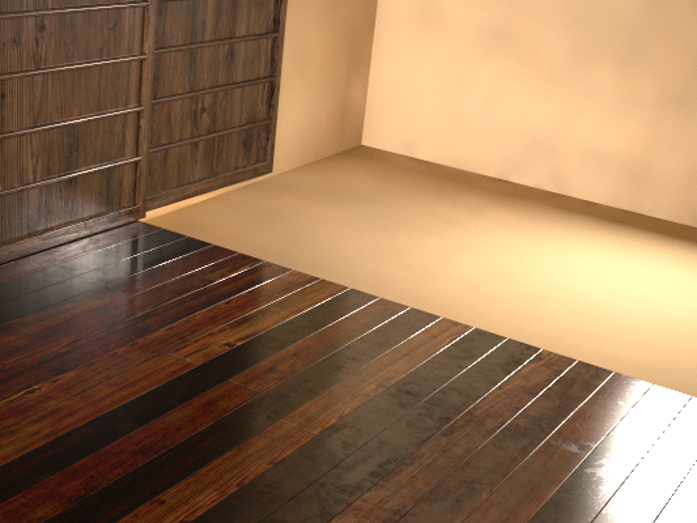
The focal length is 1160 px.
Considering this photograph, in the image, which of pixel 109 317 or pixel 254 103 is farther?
pixel 254 103

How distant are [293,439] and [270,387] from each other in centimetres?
29

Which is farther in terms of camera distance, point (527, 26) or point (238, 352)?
point (527, 26)

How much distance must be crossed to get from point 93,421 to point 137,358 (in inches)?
15.3

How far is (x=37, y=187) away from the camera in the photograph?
12.7 feet

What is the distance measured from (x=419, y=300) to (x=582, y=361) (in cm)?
69

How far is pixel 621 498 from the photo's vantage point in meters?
2.83

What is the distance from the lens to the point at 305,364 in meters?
3.35

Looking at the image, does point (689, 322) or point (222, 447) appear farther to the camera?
point (689, 322)

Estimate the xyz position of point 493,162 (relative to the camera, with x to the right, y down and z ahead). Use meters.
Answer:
(0.70, -0.48, 5.60)

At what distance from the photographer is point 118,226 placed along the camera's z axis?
169 inches

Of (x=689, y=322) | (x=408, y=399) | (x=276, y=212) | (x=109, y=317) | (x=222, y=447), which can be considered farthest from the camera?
(x=276, y=212)

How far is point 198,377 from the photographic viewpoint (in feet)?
10.5

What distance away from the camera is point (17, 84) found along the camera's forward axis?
3703 mm

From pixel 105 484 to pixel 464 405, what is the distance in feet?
3.46

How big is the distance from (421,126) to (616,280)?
1642 millimetres

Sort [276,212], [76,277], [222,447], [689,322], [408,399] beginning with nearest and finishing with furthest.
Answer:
[222,447] → [408,399] → [76,277] → [689,322] → [276,212]

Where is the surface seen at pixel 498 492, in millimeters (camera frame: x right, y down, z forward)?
(360, 553, 2796)

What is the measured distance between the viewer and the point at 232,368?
328 cm

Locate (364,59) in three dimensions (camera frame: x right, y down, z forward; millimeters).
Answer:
(77, -1004, 5744)

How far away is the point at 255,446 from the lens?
9.42 feet

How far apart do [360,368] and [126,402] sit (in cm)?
71

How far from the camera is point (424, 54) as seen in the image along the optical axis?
5648 mm
